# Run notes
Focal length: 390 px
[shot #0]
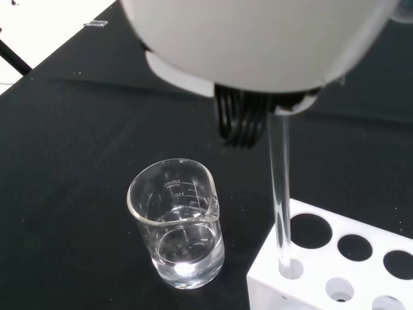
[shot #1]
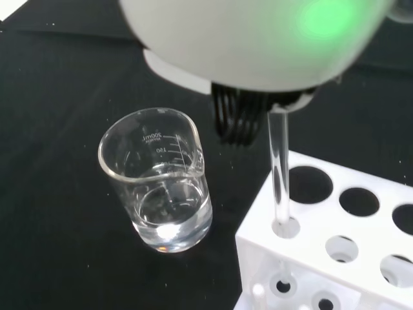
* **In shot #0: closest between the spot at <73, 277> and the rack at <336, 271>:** rack at <336, 271>
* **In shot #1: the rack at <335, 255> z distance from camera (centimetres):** 21.0
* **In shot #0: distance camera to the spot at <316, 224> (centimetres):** 27.8
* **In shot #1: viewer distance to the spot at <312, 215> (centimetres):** 21.8
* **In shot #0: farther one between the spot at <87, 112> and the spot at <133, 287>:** spot at <87, 112>
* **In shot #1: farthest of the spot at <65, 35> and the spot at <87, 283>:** spot at <65, 35>
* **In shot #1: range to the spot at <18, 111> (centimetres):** 45.7
